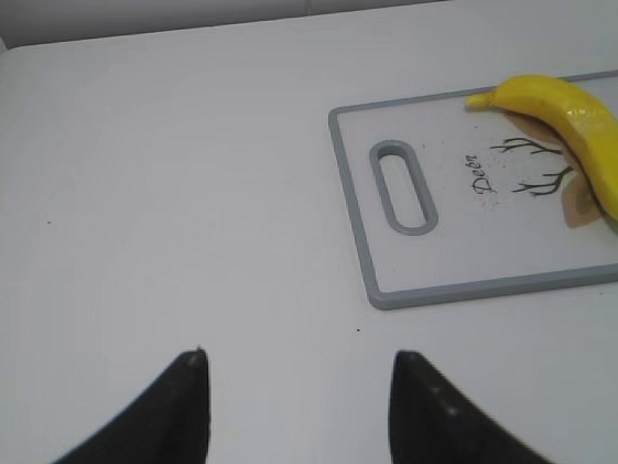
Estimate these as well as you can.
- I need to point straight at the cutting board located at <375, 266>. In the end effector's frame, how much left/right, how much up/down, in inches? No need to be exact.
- 2 inches right, then 3 inches down.
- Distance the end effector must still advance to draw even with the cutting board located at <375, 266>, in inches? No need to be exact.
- 11 inches.
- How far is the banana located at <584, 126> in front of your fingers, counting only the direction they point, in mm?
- 343 millimetres.
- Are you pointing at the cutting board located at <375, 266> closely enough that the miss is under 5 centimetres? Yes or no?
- No.
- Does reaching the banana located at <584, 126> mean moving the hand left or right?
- Right.
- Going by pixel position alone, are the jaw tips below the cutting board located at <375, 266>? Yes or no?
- Yes.
